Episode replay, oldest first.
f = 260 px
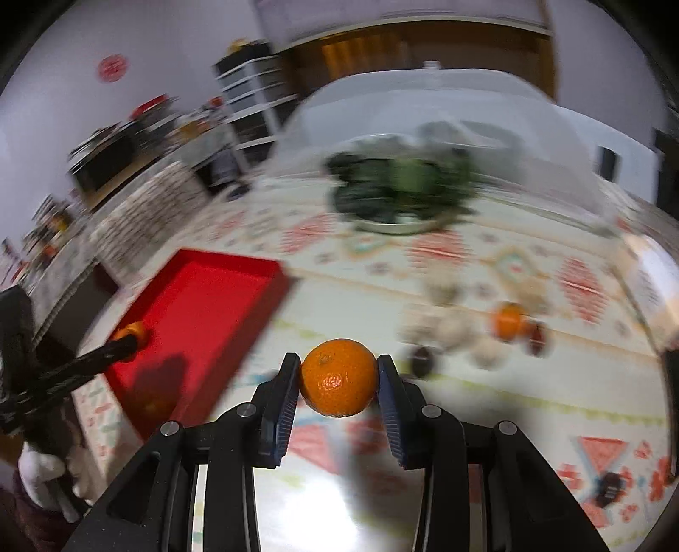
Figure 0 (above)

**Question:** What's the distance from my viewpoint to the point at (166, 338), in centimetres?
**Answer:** Roughly 28.6 cm.

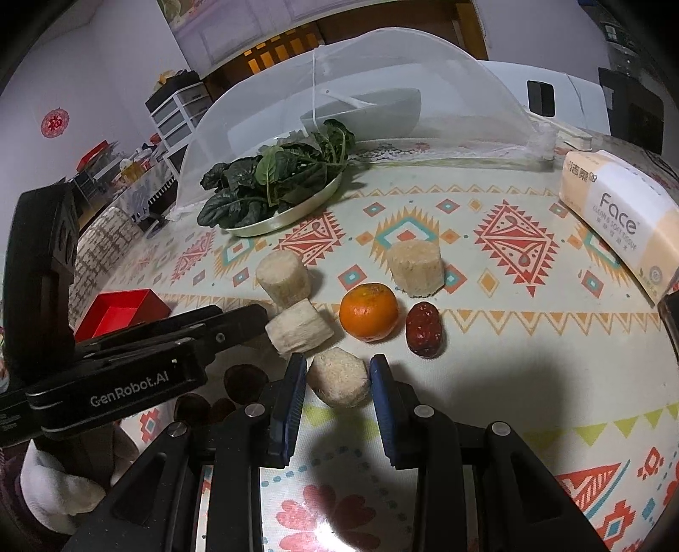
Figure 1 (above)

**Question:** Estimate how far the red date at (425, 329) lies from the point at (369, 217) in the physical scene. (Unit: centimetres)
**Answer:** Roughly 14.2 cm.

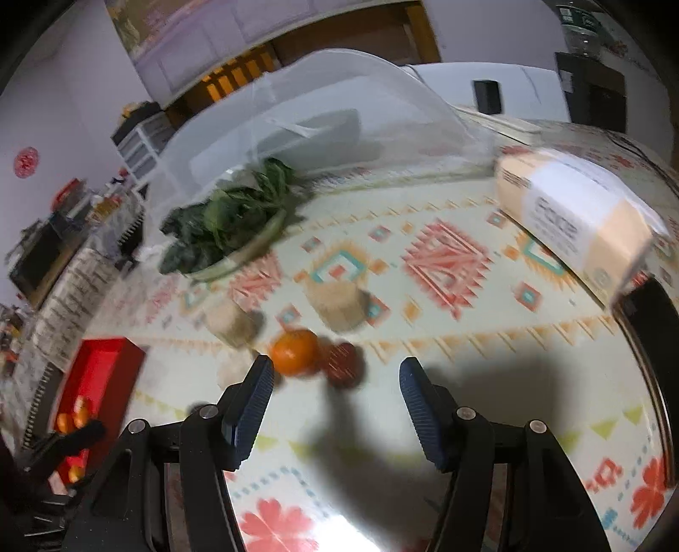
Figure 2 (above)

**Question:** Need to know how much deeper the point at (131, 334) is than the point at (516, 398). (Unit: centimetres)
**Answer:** Roughly 18.7 cm.

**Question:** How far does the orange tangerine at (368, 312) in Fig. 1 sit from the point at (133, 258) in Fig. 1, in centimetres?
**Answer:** Roughly 56.5 cm.

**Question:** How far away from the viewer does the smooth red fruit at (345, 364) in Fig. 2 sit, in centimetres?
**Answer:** Roughly 14.7 cm.

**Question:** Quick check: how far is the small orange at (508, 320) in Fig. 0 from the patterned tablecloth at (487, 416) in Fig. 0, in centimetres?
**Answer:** Roughly 7.8 cm.

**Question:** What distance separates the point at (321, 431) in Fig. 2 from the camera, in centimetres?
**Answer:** Roughly 14.1 cm.

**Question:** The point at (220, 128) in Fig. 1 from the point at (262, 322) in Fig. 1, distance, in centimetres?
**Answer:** Roughly 47.2 cm.

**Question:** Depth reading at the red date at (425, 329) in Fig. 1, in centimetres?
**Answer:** Roughly 12.7 cm.

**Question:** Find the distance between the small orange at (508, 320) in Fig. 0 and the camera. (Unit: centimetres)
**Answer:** Roughly 17.6 cm.

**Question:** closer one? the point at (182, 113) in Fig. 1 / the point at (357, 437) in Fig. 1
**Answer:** The point at (357, 437) in Fig. 1.

